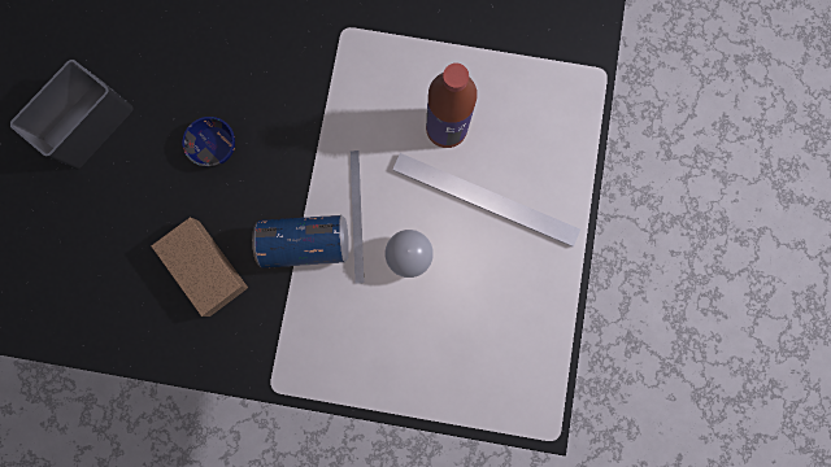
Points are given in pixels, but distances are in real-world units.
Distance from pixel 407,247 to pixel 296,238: 147 mm
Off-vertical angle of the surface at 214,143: 90 degrees
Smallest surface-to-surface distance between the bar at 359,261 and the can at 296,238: 7 mm
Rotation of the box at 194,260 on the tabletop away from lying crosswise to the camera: 52 degrees
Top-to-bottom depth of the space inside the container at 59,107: 67 mm
